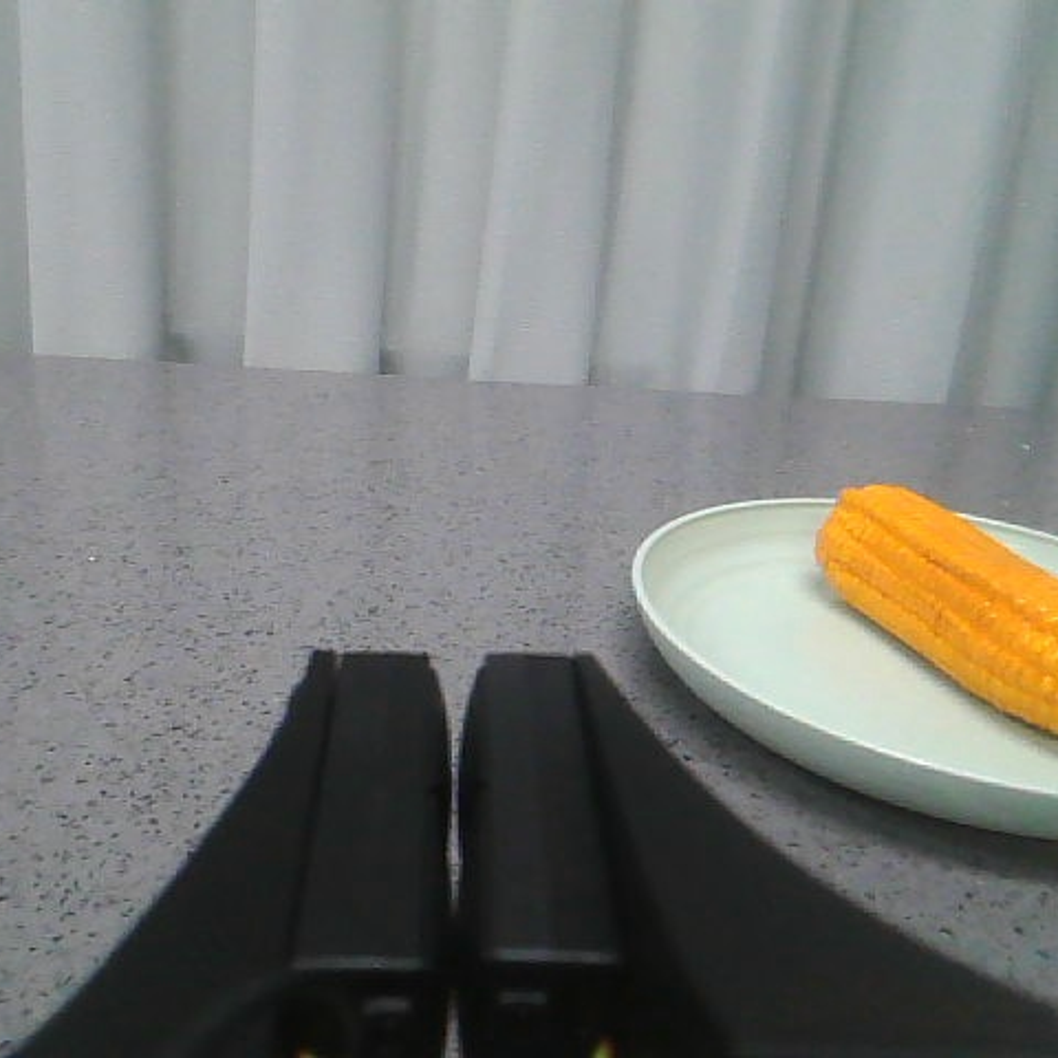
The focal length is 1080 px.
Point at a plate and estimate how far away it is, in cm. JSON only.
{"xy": [739, 611], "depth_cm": 38.2}
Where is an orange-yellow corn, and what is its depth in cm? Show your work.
Location: (1028, 640)
Edge pixels: (957, 683), (1030, 562)
Apparent size = √((1030 - 957)² + (683 - 562)²) = 141 px
Actual size ≈ 4.3 cm
Depth = focal length × actual size / apparent size = 1080 × 4.3 / 141 = 32.9 cm
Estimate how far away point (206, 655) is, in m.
0.340
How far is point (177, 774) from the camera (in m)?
0.280
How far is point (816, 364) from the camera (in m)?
0.716
